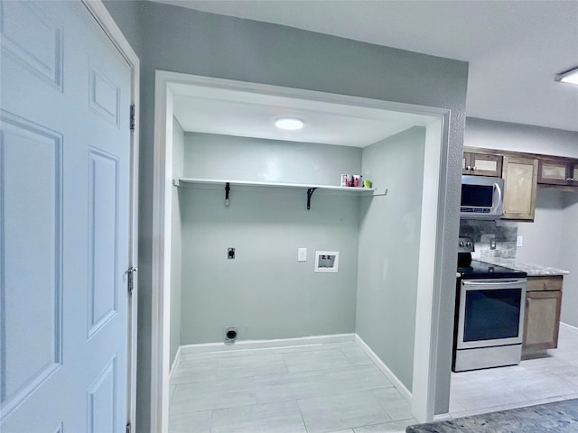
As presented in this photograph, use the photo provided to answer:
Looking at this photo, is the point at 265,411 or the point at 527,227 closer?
the point at 265,411

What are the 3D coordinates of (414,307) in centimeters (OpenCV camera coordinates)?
(102, 73, 202)

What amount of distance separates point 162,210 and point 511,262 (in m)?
3.85

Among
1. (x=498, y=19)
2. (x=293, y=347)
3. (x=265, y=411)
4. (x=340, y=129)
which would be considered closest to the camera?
(x=498, y=19)

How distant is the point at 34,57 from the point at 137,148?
25.6 inches

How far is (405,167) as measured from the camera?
2.21 m

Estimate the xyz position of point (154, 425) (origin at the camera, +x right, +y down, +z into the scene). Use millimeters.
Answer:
(-730, 1138, 1366)

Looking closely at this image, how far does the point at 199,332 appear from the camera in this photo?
2.62 meters

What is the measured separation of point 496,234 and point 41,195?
4.03m

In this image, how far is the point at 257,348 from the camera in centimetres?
273

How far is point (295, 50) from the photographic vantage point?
146 cm

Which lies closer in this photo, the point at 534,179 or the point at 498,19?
the point at 498,19

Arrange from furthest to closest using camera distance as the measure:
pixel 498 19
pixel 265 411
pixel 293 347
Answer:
pixel 293 347 → pixel 265 411 → pixel 498 19

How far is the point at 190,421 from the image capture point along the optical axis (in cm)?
177

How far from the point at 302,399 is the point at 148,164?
6.76 feet

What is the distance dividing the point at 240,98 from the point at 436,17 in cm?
111

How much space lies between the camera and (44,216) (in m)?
0.68

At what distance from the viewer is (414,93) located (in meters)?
1.62

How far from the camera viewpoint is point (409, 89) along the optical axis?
1.62m

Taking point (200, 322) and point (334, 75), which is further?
point (200, 322)

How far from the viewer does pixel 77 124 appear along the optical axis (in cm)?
80

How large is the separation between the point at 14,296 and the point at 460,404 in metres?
2.80

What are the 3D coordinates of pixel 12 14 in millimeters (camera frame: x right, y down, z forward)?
(-624, -455, 566)
